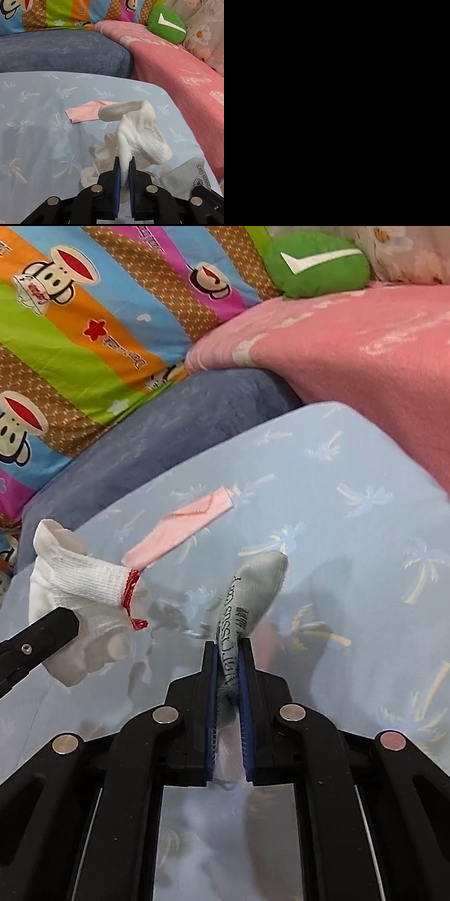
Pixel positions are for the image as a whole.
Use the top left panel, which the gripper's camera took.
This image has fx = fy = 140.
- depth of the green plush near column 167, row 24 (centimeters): 93
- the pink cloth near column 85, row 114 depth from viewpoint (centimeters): 28
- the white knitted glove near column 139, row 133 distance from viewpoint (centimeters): 12
